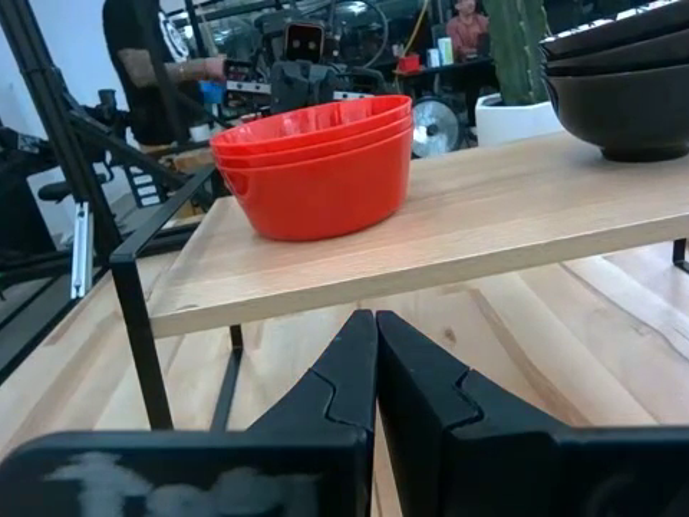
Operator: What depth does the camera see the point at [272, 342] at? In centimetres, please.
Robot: 45 centimetres
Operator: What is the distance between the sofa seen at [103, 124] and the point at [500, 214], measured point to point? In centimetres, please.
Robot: can't see any sofa
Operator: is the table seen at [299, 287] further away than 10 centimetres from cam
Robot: yep
